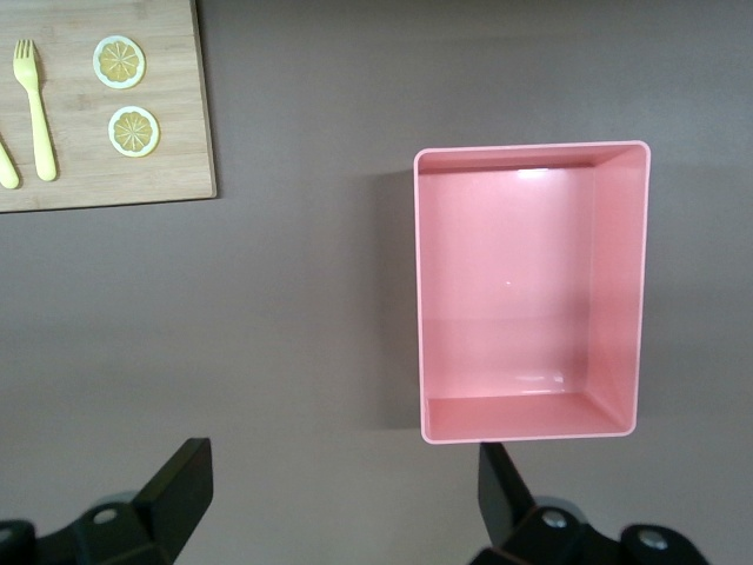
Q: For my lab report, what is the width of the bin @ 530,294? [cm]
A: 25.4cm
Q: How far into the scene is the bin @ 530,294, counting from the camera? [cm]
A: 58.5cm
